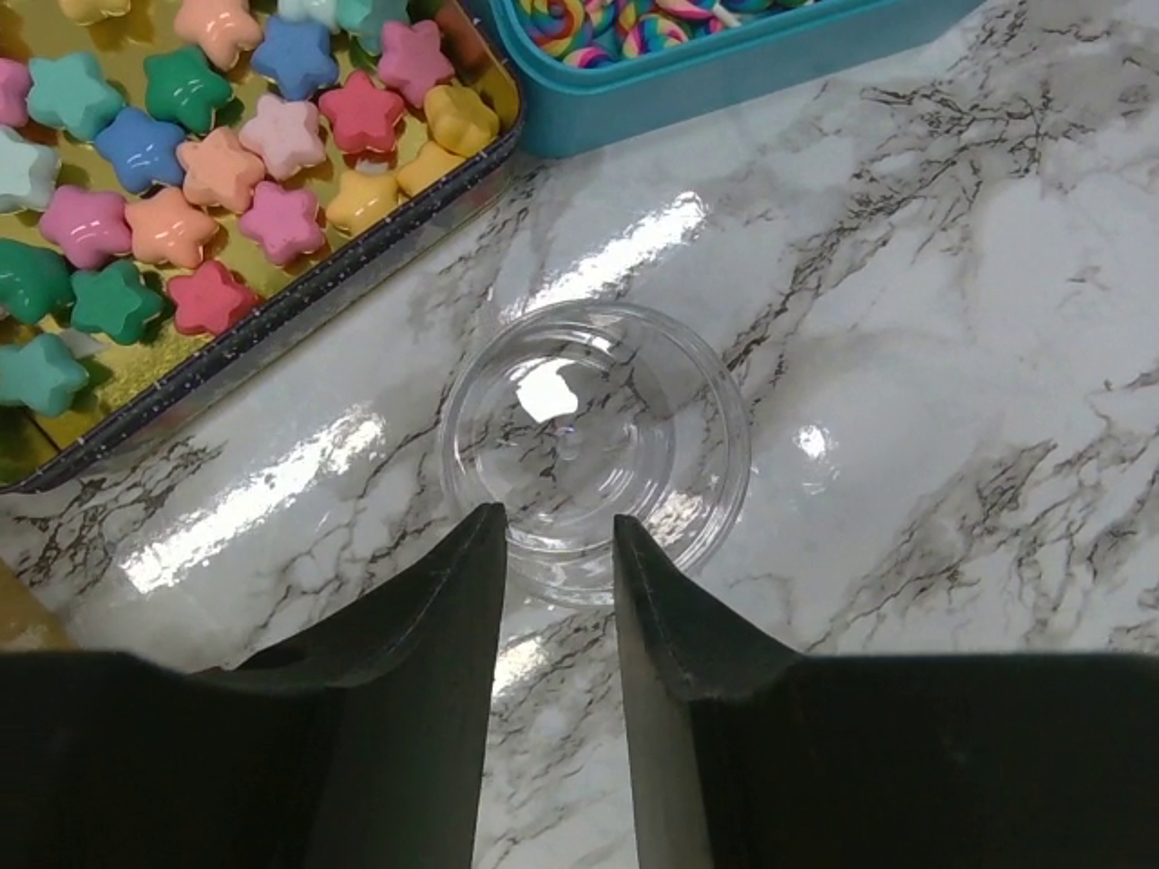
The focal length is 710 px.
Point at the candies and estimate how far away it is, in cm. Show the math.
Location: (238, 147)
Opposite edges: (188, 201), (245, 147)
Span in pixels = √((245 - 188)² + (201 - 147)²) = 79 px
Actual span ≈ 2.3 cm
Distance = focal length × actual span / span in pixels = 710 × 2.3 / 79 = 20.7 cm
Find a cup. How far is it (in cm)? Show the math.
Location: (596, 444)
Opposite edges: (502, 331), (696, 563)
Span in pixels = √((696 - 502)² + (563 - 331)²) = 302 px
Actual span ≈ 10.7 cm
Distance = focal length × actual span / span in pixels = 710 × 10.7 / 302 = 25.2 cm
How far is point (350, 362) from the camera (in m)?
0.232
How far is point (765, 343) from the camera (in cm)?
25.6
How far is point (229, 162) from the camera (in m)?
0.202
